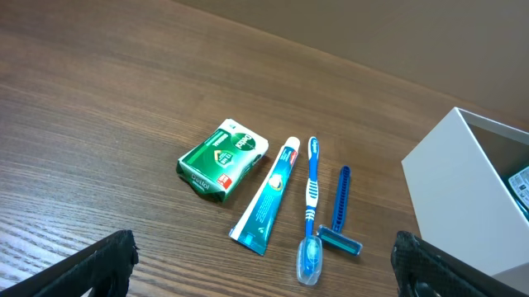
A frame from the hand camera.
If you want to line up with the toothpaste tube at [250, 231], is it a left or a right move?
left
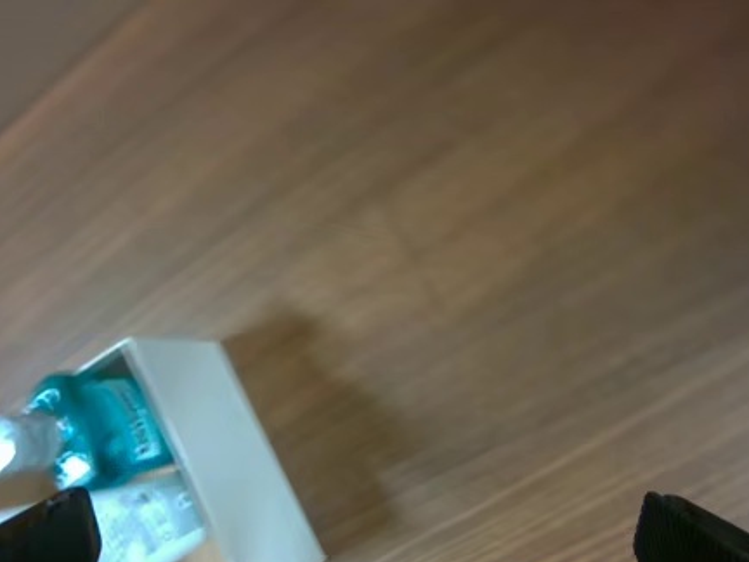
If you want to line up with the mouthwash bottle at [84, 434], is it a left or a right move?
left
